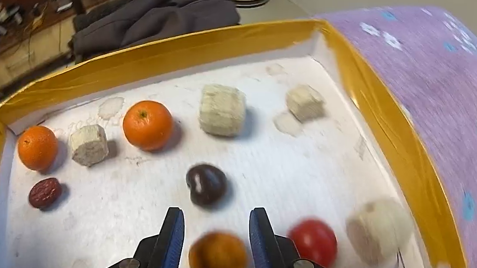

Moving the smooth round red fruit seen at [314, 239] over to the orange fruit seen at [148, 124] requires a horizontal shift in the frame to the left.
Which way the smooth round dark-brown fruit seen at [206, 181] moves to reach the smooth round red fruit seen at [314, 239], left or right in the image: right.
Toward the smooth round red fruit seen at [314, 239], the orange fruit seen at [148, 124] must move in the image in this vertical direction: down.
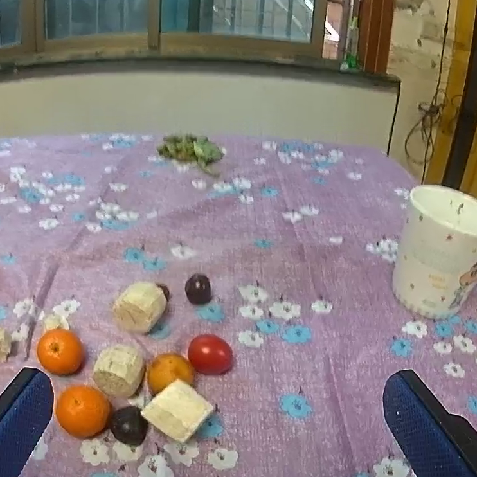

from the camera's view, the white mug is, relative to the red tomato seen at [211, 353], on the right.
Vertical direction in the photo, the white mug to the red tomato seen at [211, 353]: down.
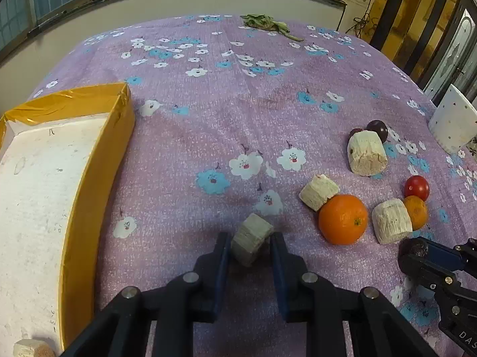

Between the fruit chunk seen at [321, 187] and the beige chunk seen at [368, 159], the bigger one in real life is the beige chunk.
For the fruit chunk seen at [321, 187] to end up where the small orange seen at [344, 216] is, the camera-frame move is 1 cm right, 2 cm down and 2 cm back.
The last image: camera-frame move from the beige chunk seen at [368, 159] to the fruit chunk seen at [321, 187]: 5 cm left, 2 cm down and 2 cm back
